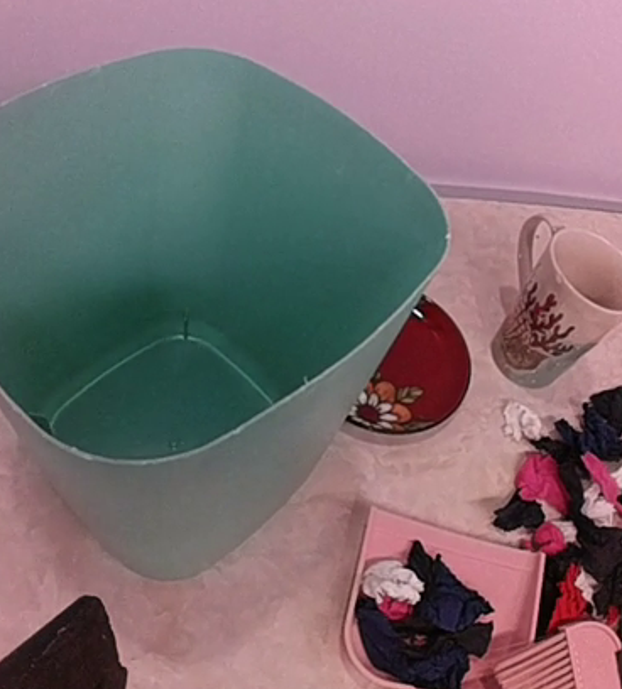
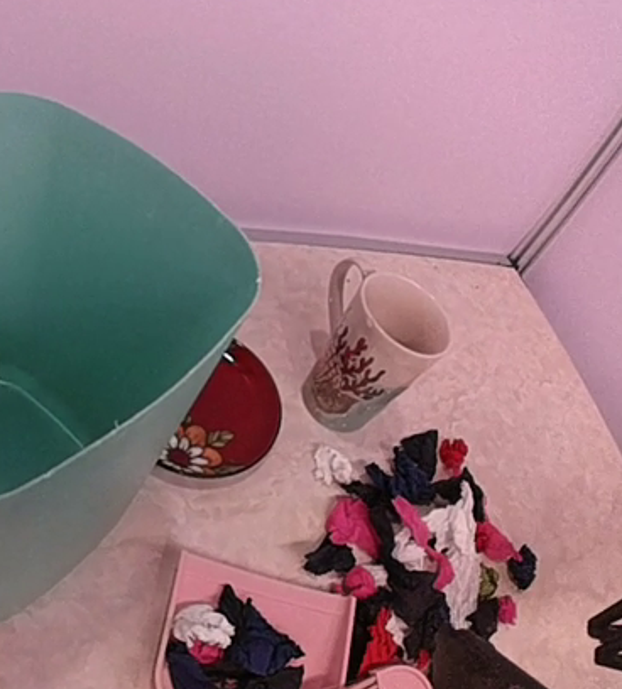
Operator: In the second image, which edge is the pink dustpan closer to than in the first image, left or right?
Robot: left
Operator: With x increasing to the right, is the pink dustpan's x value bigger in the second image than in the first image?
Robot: no
